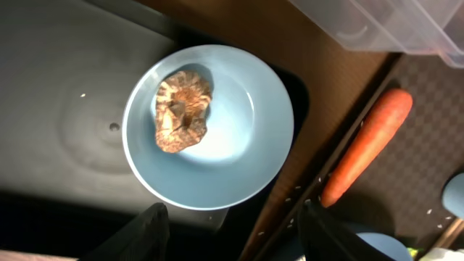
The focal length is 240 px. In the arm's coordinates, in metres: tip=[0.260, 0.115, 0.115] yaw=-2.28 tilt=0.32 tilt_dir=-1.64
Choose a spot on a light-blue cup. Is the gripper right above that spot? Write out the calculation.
Light-blue cup: pixel (205, 177)
Spot straight below the gripper: (202, 144)
Error right in the image: about 0.004 m
Error up in the image: about -0.034 m
Image right, in the arm's axes = (cos(yaw), sin(yaw)) = (cos(-2.28), sin(-2.28)) = (-0.651, -0.759)
Image up, in the arm's axes = (-sin(yaw), cos(yaw)) = (0.759, -0.651)
Move = error right * image right + error up * image up = 0.004 * (-0.651, -0.759) + (-0.034) * (0.759, -0.651) = (-0.028, 0.019) m
Goal = tip + move = (0.260, 0.115) + (-0.028, 0.019) = (0.232, 0.134) m
Length of the move = sqrt((-0.028)^2 + 0.019^2) = 0.034 m
Lined up (within 0.02 m)? 0.034 >= 0.02, so no
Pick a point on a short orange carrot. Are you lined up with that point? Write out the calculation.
Short orange carrot: pixel (388, 112)
Spot straight below the gripper: (202, 144)
Error right in the image: about 0.179 m
Error up in the image: about 0.017 m
Image right, in the arm's axes = (cos(yaw), sin(yaw)) = (cos(-2.28), sin(-2.28)) = (-0.651, -0.759)
Image up, in the arm's axes = (-sin(yaw), cos(yaw)) = (0.759, -0.651)
Move = error right * image right + error up * image up = 0.179 * (-0.651, -0.759) + 0.017 * (0.759, -0.651) = (-0.104, -0.147) m
Goal = tip + move = (0.260, 0.115) + (-0.104, -0.147) = (0.156, -0.032) m
Length of the move = sqrt((-0.104)^2 + (-0.147)^2) = 0.180 m
Lined up (within 0.02 m)? 0.180 >= 0.02, so no
